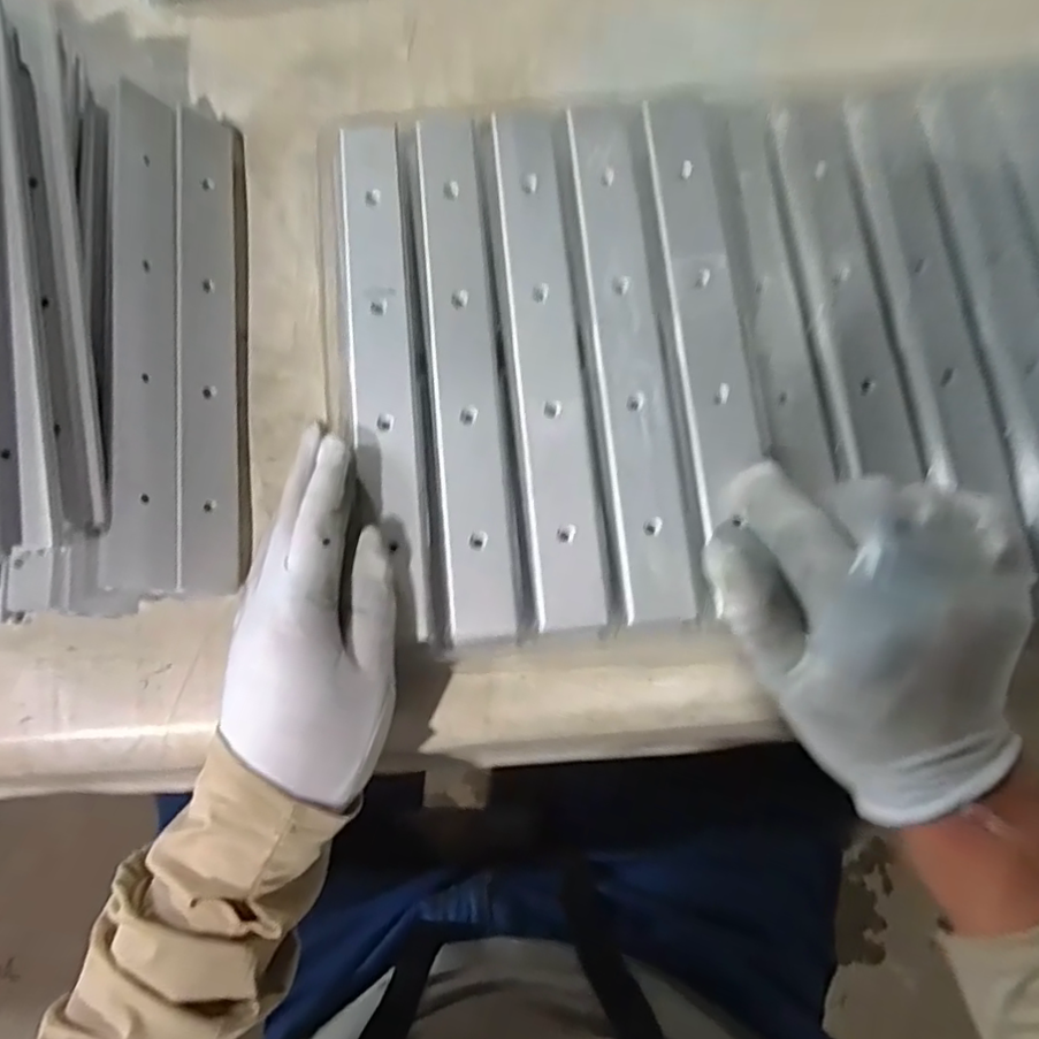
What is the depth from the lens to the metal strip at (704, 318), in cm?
33.7
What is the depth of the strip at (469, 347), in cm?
33.5
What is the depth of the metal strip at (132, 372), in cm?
34.0
